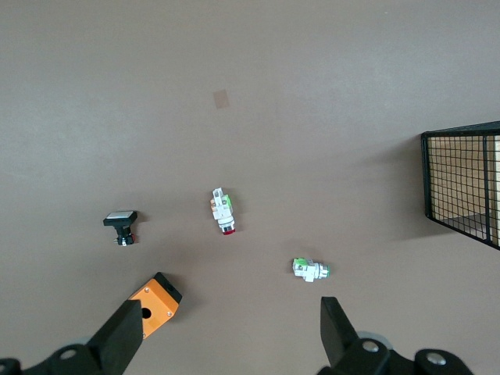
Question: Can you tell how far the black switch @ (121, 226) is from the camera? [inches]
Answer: 21.3

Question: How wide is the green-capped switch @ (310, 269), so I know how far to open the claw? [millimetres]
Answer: 36

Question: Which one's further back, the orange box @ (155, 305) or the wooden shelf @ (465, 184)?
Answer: orange box

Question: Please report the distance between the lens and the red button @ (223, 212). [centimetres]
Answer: 52.9

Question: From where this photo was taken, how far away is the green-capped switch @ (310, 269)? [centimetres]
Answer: 53.9

